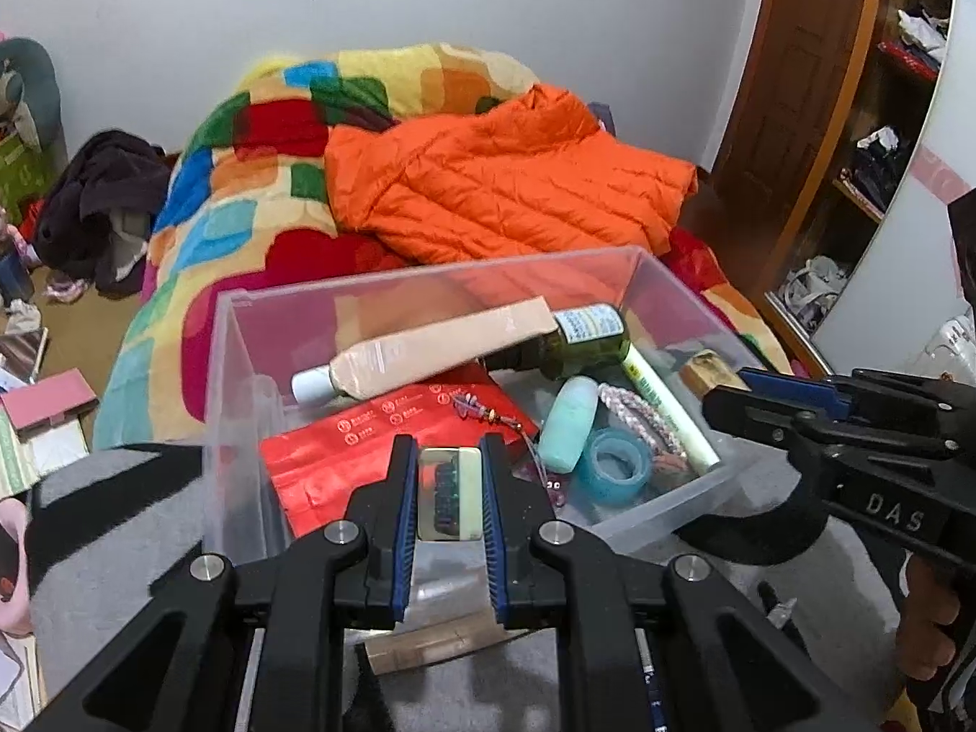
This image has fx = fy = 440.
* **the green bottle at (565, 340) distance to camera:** 24.7 centimetres
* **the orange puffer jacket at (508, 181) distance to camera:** 49.5 centimetres
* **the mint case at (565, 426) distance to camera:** 22.5 centimetres
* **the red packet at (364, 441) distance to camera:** 19.5 centimetres
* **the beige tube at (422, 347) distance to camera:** 22.9 centimetres
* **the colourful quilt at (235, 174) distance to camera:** 57.4 centimetres
